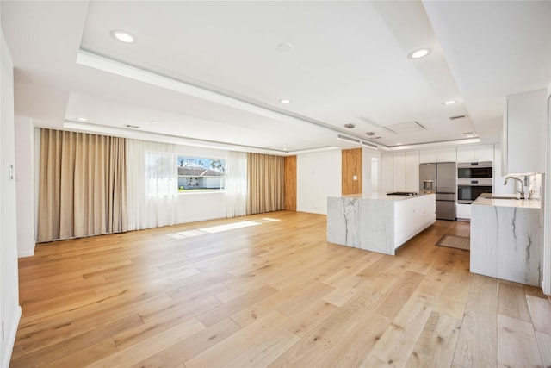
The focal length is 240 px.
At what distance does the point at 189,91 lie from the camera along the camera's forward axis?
8.87 feet

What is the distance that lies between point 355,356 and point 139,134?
5501mm

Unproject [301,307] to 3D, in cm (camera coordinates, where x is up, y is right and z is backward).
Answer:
(-113, 24, -217)

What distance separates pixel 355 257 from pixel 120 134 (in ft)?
17.0

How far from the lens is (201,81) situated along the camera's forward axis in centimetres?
266

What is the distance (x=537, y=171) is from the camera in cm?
254

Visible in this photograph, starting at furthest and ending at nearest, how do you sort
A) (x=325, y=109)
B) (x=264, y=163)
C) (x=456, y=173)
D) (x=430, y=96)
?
(x=264, y=163) → (x=456, y=173) → (x=325, y=109) → (x=430, y=96)

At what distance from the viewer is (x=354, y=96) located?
3158 millimetres

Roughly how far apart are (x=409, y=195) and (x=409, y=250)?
4.00ft

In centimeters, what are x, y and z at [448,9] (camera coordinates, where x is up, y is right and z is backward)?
(100, 99, -136)

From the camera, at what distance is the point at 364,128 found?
5.07 metres

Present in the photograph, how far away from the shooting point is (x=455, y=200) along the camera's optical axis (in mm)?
6582

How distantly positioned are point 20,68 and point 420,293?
422cm

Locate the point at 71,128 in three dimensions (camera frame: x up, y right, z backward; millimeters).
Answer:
(1051, -3899, -4531)

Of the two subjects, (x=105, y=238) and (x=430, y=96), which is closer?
(x=430, y=96)

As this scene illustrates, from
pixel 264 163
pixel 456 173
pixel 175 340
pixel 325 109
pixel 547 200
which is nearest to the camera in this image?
pixel 175 340

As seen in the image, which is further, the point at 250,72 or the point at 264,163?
the point at 264,163

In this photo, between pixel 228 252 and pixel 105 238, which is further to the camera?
pixel 105 238

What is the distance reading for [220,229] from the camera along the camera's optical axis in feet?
18.5

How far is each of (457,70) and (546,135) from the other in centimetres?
127

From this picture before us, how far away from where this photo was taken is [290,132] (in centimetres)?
477

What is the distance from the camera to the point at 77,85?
2.41 metres

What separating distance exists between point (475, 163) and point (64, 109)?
29.1 feet
